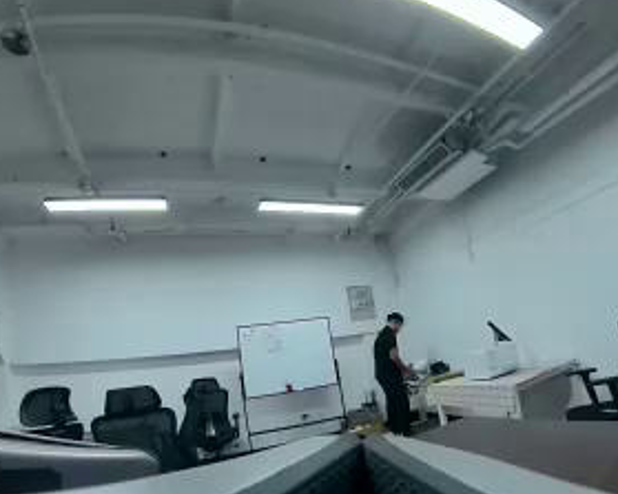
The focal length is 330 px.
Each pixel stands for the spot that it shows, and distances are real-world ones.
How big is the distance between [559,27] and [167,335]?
200.59 inches

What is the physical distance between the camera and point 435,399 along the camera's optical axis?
109.13 inches

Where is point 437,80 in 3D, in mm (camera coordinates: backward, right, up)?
(-2825, 1144, 1573)

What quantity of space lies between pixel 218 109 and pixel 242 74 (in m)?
0.36

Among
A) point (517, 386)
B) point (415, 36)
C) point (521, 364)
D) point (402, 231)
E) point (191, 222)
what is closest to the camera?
point (517, 386)

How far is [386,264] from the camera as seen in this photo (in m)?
5.30

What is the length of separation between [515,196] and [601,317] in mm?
1499

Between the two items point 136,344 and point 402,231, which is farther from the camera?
point 402,231

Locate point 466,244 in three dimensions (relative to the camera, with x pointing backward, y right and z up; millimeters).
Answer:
(-3710, 1862, 49)

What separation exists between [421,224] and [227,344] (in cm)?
312.0

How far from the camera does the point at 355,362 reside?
4670 millimetres

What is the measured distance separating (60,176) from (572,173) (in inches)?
191.14

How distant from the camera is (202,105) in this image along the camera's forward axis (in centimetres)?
286.5

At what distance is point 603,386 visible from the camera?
1.92 meters

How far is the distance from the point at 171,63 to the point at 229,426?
3.48 meters

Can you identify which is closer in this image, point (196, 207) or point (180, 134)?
point (180, 134)

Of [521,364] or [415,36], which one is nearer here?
[415,36]

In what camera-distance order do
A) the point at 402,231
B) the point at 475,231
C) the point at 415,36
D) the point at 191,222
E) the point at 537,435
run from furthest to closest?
the point at 402,231 > the point at 191,222 > the point at 475,231 > the point at 415,36 > the point at 537,435

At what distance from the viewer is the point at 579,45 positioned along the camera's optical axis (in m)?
2.01

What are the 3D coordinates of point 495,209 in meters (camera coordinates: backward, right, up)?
(-3.286, 1.999, 0.443)

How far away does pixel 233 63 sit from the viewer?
2.29 meters

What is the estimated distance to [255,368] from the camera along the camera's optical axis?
3.85 meters

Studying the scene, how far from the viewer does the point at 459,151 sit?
295.5 cm
